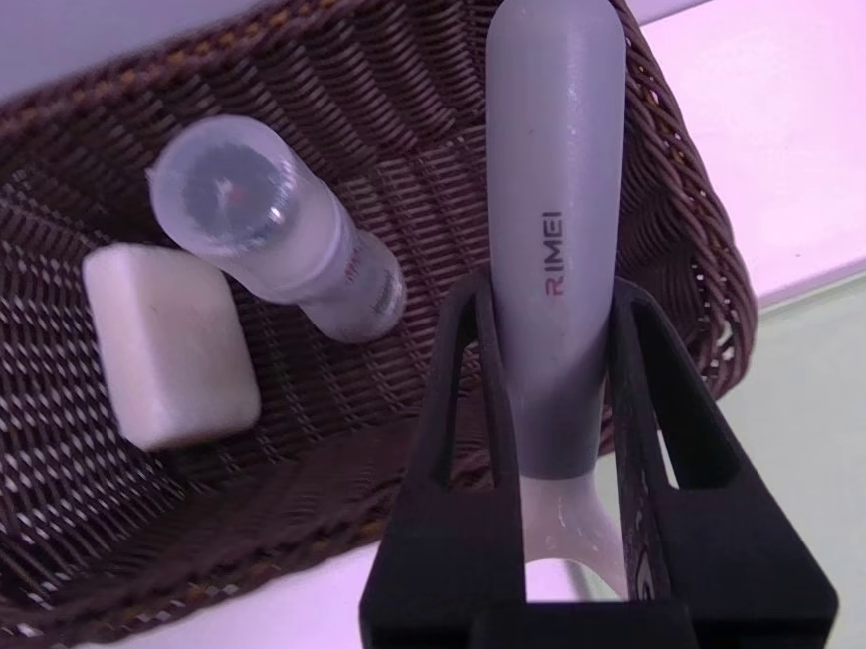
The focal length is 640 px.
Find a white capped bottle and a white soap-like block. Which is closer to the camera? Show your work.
White capped bottle: at (265, 222), depth ≈ 16.6 cm
White soap-like block: at (164, 342), depth ≈ 26.8 cm
Comparison: 16.6 < 26.8
Closer: white capped bottle
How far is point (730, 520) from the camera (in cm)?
9.3
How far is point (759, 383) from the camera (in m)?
0.31
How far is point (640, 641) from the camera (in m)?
0.07
